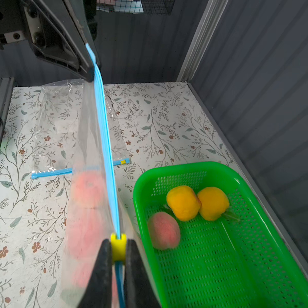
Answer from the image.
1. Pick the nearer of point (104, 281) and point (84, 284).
point (104, 281)
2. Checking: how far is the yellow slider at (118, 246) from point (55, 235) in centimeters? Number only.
35.8
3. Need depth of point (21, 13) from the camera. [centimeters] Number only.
11.9
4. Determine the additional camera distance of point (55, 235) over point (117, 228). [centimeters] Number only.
26.9
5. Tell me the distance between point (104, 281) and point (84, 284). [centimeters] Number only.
20.3
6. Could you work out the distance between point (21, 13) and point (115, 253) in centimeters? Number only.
17.8
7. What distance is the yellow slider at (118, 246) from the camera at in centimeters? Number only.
8.4
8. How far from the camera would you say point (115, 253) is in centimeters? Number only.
8.3
